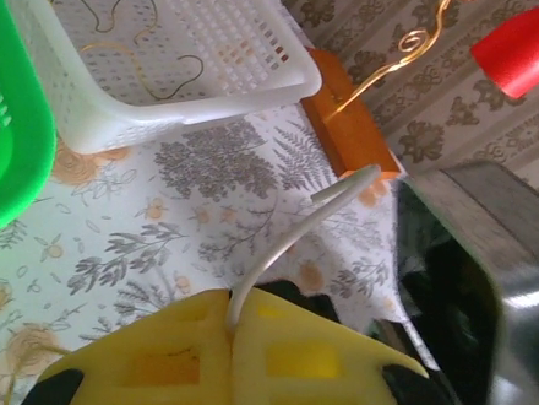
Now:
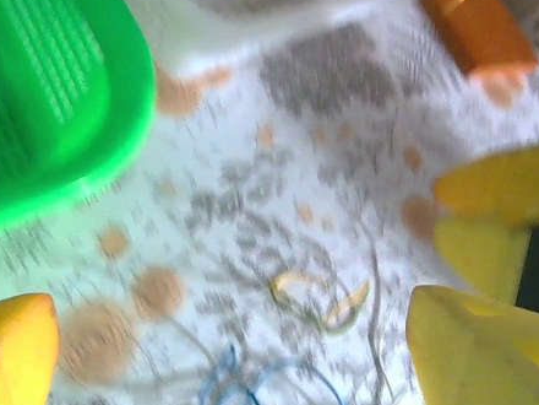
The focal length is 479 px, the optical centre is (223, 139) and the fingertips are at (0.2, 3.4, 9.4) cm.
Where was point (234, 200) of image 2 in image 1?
[118, 267]
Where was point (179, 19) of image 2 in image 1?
[85, 97]
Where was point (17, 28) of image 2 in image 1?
out of view
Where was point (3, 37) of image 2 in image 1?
out of view
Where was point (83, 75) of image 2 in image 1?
out of view
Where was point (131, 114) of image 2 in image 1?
[28, 173]
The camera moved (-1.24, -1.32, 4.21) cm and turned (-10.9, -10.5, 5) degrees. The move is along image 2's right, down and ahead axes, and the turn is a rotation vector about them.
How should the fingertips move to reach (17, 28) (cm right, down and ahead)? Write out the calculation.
Same point in image 1: out of view, so can't triangulate
Estimated depth ≈ 29.3 cm
Right of the camera = (x − centre x) × depth ÷ focal length = (17 − 223) × 29.3 ÷ 479 = -12.6 cm
Down from the camera = (y − centre y) × depth ÷ focal length = (28 − 139) × 29.3 ÷ 479 = -6.8 cm
Offset = (right, down, depth) − fingertips = (-12.6, -6.8, 29.3) − (0.2, 3.4, 9.4) = (-12.8, -10.2, 19.9) cm
Would the fingertips close on that exact spot? no
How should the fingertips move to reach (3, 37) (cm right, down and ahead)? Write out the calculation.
Same point in image 1: out of view, so can't triangulate
Estimated depth ≈ 29.8 cm
Right of the camera = (x − centre x) × depth ÷ focal length = (3 − 223) × 29.8 ÷ 479 = -13.7 cm
Down from the camera = (y − centre y) × depth ÷ focal length = (37 − 139) × 29.8 ÷ 479 = -6.3 cm
Offset = (right, down, depth) − fingertips = (-13.7, -6.3, 29.8) − (0.2, 3.4, 9.4) = (-13.9, -9.7, 20.4) cm
Would the fingertips close on that exact spot? no
